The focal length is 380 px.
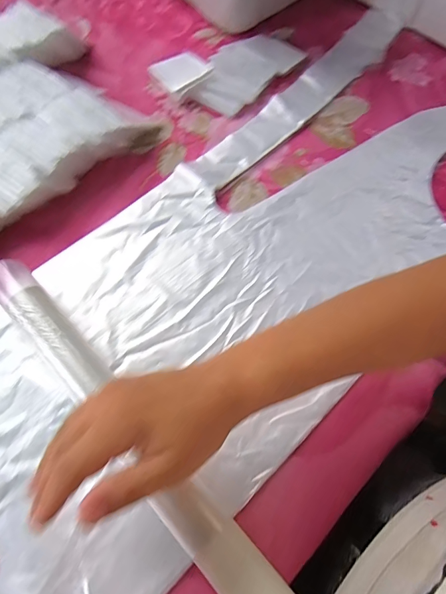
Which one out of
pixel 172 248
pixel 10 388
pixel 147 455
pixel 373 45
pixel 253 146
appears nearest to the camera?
pixel 147 455

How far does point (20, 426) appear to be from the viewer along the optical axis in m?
0.337

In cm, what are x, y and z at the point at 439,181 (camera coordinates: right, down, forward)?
(25.9, -13.9, 45.5)

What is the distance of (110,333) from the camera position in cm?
37.3

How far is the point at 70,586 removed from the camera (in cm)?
28.7

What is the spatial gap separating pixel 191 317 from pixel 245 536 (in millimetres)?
194

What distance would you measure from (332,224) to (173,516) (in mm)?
326

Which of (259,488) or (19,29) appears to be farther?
(19,29)

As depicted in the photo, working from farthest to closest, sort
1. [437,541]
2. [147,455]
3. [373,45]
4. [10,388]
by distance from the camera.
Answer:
[373,45]
[10,388]
[437,541]
[147,455]

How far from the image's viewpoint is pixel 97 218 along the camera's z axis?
43.9 cm

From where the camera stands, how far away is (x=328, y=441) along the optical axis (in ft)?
1.092

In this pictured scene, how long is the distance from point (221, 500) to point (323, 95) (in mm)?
496

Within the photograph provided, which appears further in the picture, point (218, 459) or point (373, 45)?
point (373, 45)

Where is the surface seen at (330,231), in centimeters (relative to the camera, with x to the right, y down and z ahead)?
(12.0, -7.4, 42.3)

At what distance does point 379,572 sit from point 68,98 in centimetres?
55.3

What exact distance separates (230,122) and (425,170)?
0.247 m

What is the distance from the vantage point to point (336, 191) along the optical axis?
0.440 metres

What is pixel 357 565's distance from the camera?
0.299 m

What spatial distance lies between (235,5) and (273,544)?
2.113 feet

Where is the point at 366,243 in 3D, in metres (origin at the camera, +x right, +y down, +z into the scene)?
(0.157, -0.059, 0.416)

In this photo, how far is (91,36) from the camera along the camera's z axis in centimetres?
56.9

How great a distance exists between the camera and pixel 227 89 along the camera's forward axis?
1.647 ft

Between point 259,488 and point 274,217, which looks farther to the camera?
point 274,217
